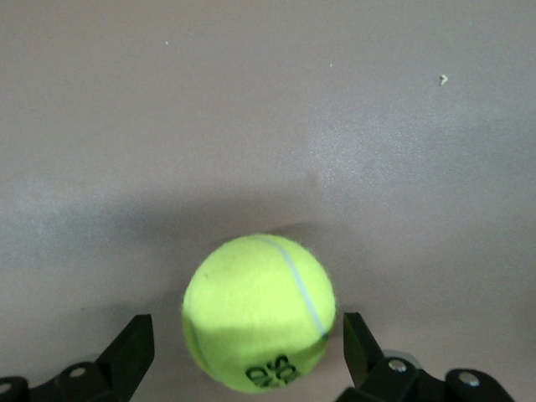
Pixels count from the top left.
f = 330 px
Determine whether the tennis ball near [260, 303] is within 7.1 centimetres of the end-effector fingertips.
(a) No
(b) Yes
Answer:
b
